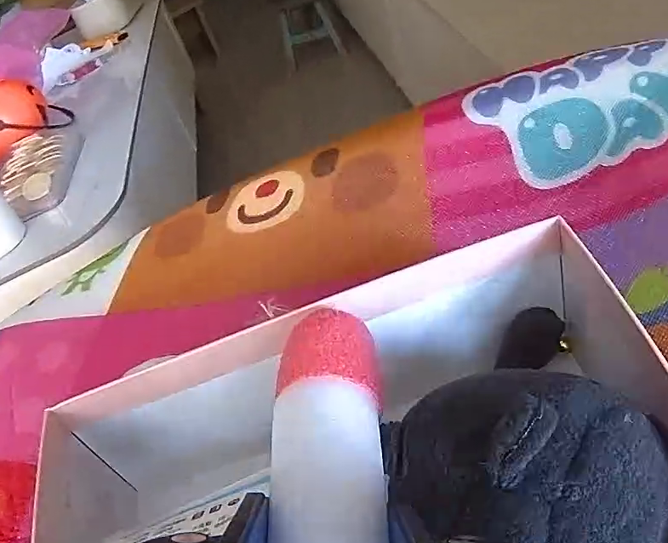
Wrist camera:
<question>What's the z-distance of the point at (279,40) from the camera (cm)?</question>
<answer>Approximately 195.8 centimeters.</answer>
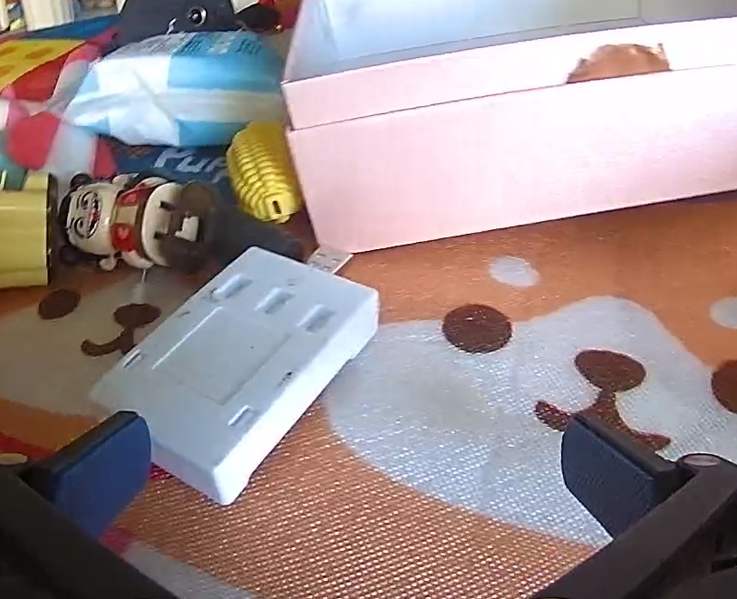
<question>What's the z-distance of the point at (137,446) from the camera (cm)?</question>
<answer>Approximately 12.1 centimeters.</answer>
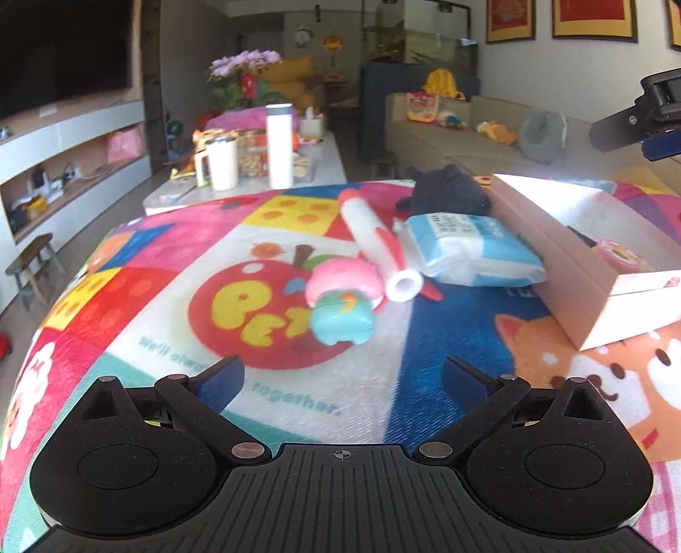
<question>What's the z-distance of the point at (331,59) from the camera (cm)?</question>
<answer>Approximately 463.2 centimeters.</answer>
